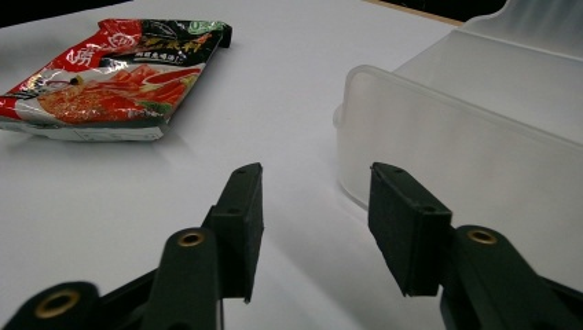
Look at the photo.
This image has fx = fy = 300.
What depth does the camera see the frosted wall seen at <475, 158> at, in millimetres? 113 mm
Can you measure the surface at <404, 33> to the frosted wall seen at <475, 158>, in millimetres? 311 mm
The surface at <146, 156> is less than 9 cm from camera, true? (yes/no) no
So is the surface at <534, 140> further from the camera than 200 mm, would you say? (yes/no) no
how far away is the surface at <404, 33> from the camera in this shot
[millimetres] 369 mm
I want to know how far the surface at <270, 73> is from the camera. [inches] 12.1 in
